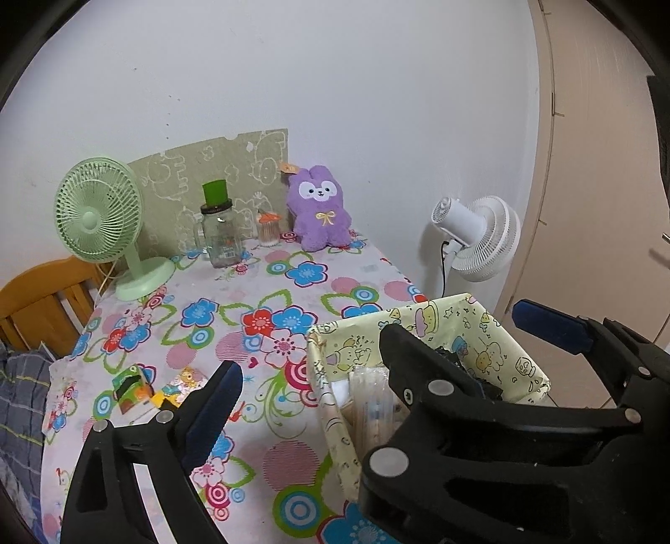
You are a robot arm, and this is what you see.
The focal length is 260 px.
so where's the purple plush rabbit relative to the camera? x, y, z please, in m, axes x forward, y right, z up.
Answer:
[0.552, -0.051, 0.204]
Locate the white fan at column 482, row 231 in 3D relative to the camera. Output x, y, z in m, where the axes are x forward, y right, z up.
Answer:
[0.658, 0.425, 0.179]
